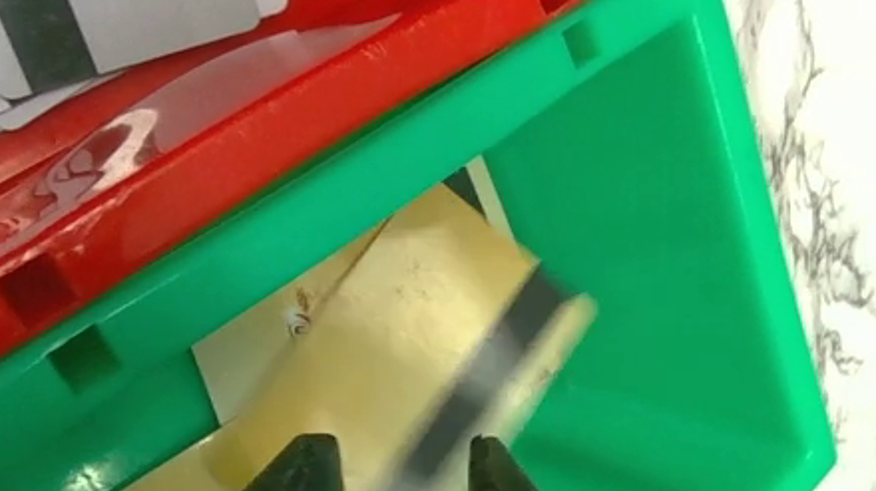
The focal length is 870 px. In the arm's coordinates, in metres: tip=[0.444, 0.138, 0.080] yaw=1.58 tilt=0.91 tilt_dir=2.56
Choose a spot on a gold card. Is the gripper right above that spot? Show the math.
Gold card: at (381, 378)
Going straight down, the gripper lands at: (352, 431)
Offset right in the picture ≈ 0.007 m
Offset up in the picture ≈ 0.009 m
Picture right, in the arm's axes = (cos(yaw), sin(yaw)) = (cos(1.58), sin(1.58)) = (-0.009, 1.000)
Picture up, in the arm's axes = (-sin(yaw), cos(yaw)) = (-1.000, -0.009)
Move = offset right · picture right + offset up · picture up = 0.007 · (-0.009, 1.000) + 0.009 · (-1.000, -0.009) = (-0.009, 0.007) m
Target = tip + move = (0.444, 0.138) + (-0.009, 0.007) = (0.435, 0.145) m
Length of the move = √((-0.009)² + 0.007²) = 0.011 m
Lined up (within 0.02 m)? 0.011 < 0.02, so yes
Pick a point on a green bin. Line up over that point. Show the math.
Green bin: at (659, 219)
Going straight down, the gripper lands at: (352, 431)
Offset right in the picture ≈ 0.067 m
Offset up in the picture ≈ 0.038 m
Picture right, in the arm's axes = (cos(yaw), sin(yaw)) = (cos(1.58), sin(1.58)) = (-0.009, 1.000)
Picture up, in the arm's axes = (-sin(yaw), cos(yaw)) = (-1.000, -0.009)
Move = offset right · picture right + offset up · picture up = 0.067 · (-0.009, 1.000) + 0.038 · (-1.000, -0.009) = (-0.039, 0.067) m
Target = tip + move = (0.444, 0.138) + (-0.039, 0.067) = (0.405, 0.205) m
Length of the move = √((-0.039)² + 0.067²) = 0.078 m
Already lined up (within 0.02 m)? 0.078 ≥ 0.02, so no
